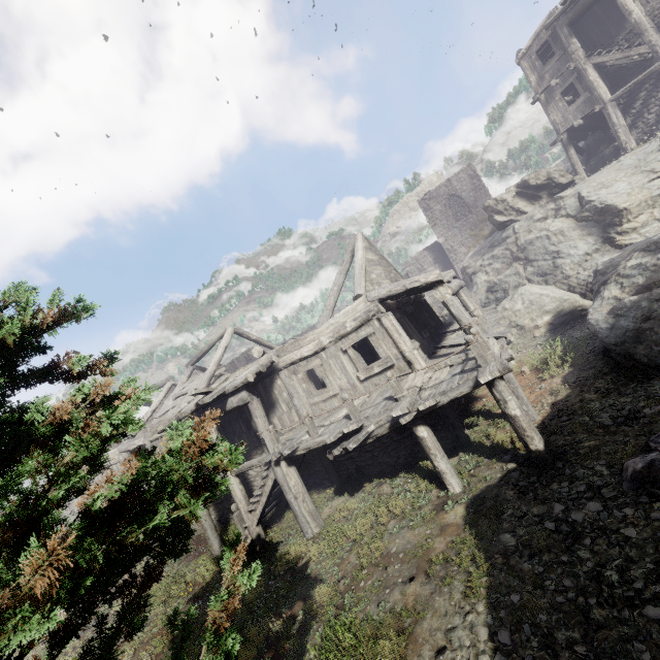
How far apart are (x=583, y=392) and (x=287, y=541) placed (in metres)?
10.1

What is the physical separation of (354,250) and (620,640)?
1361 cm

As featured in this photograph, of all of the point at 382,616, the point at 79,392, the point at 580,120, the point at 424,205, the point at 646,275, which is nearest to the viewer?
the point at 79,392

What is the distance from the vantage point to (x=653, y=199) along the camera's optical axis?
44.0 feet

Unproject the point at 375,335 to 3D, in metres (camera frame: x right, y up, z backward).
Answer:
(1.54, -0.19, -11.11)

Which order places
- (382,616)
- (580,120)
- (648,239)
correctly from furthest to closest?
(580,120) → (648,239) → (382,616)

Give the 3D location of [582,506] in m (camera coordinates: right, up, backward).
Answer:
(4.51, -3.17, -5.91)

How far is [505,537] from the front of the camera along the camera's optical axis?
622cm

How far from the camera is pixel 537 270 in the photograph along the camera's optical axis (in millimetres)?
17328

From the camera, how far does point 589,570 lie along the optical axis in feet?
15.9

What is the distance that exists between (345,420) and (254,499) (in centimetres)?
454

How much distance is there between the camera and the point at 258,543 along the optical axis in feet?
37.4

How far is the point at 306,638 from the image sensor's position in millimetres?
6598

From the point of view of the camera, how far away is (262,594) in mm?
8758

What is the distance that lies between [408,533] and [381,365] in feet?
15.9

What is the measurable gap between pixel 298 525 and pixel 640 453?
32.4 feet

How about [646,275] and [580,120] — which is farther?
[580,120]

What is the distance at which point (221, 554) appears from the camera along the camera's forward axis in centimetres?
1230

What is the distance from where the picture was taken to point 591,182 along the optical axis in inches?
605

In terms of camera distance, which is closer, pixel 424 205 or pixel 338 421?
pixel 338 421

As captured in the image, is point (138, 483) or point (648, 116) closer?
point (138, 483)

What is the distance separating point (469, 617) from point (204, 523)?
10542mm

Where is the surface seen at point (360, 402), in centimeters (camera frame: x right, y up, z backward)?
(100, -238, -1082)
